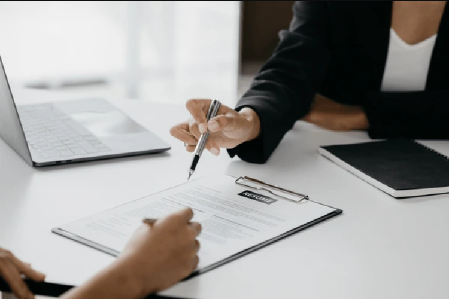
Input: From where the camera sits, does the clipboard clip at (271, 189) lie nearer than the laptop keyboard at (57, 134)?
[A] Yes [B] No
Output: [A] Yes
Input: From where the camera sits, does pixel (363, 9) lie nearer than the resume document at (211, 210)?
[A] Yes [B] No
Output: [B] No
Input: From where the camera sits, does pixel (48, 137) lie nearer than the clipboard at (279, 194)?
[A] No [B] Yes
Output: [A] No
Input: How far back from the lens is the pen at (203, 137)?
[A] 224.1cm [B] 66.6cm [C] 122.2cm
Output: [C] 122.2cm
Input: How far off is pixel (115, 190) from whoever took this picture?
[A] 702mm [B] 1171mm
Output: [B] 1171mm
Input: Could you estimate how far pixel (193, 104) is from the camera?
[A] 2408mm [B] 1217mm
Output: [B] 1217mm
